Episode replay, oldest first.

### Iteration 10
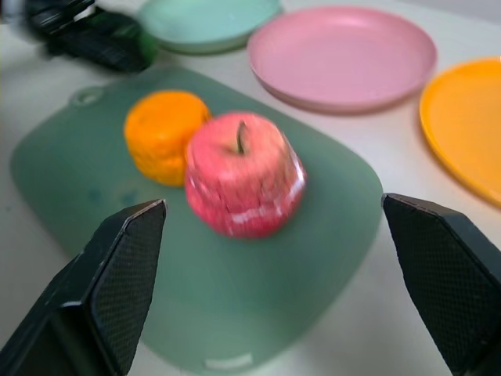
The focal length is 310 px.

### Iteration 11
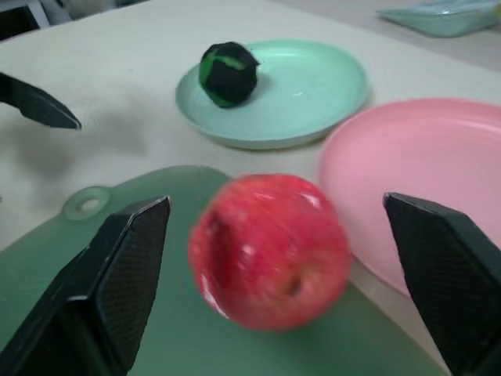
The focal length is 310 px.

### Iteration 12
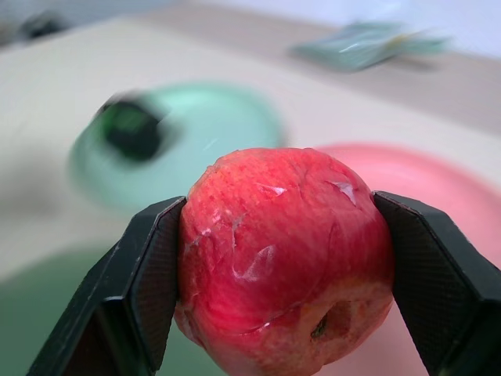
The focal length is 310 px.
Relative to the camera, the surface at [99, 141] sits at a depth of 12.1in.
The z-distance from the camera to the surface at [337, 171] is 3.5in.
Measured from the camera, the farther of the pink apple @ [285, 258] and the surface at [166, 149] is the surface at [166, 149].
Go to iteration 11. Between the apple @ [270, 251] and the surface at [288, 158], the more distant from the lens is the surface at [288, 158].
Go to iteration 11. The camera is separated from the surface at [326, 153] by 9.5in.
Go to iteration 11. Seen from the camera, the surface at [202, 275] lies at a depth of 4.3in.
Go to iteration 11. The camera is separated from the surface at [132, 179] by 10.4in.
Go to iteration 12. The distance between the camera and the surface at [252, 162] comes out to 3.5in.
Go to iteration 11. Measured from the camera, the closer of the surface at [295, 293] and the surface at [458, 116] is the surface at [295, 293].
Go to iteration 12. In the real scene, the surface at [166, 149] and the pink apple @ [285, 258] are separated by 10.1in, point to point.
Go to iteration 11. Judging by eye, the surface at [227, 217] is 4.4in from the camera.
